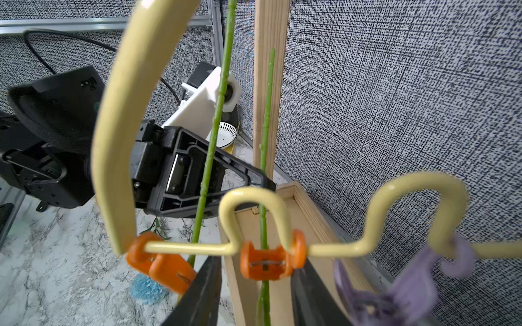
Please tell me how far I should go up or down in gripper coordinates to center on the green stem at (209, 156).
1.1 inches up
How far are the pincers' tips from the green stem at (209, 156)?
~2.9 inches
